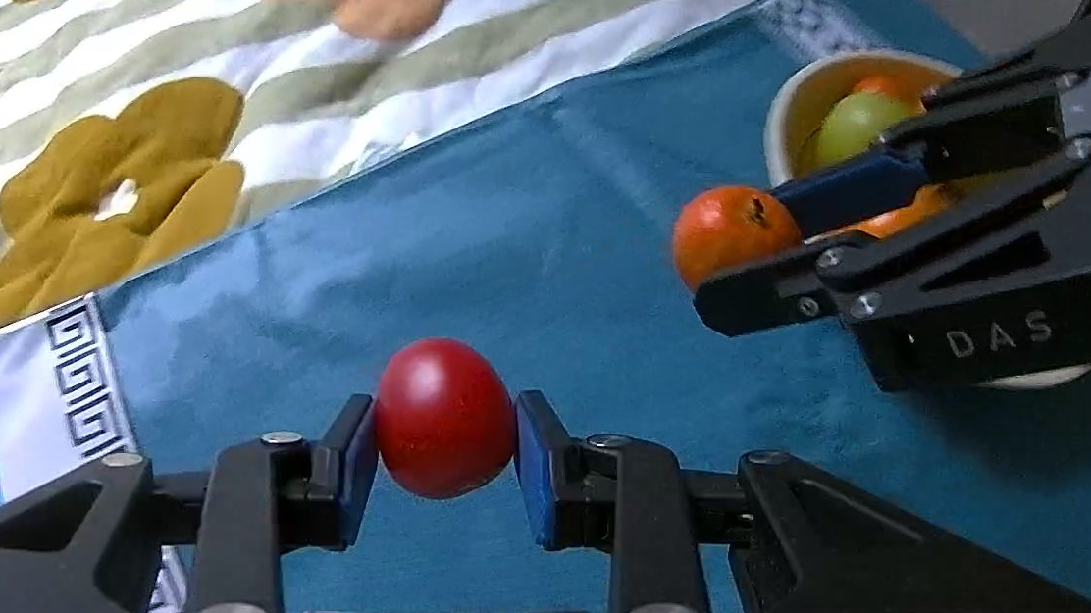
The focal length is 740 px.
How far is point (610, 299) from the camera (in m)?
0.29
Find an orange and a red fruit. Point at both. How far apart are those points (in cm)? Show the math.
Orange: at (724, 228), depth ≈ 18.4 cm
Red fruit: at (441, 405), depth ≈ 14.0 cm
Gap in the image plane ≈ 8.2 cm
Depth gap = 18.4 - 14.0 = 4.4 cm
Distance = √(gap in the image plane² + depth gap²) = √(8.2² + 4.4²) = 9.3 cm
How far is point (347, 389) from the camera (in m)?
0.27
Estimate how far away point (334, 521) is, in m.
0.10
